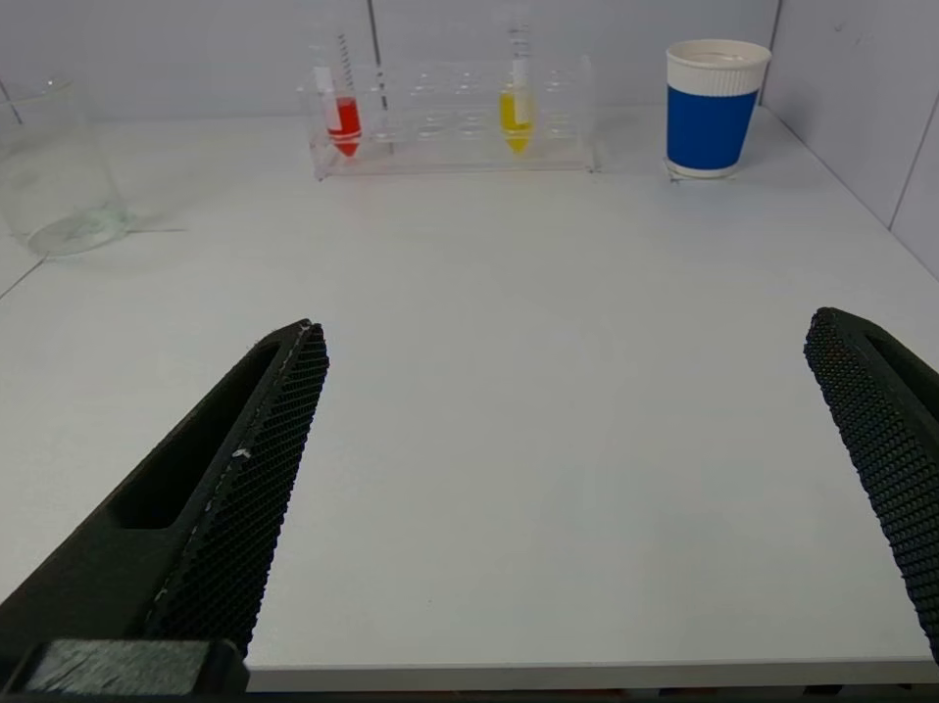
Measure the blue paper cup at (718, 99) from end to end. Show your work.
Real span ≈ 10.9 cm
Opposite edges: (718, 40), (718, 176)
Apparent span = 176 − 40 = 136 px
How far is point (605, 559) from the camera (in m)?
0.242
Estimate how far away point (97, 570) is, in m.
0.070
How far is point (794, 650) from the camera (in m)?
0.211
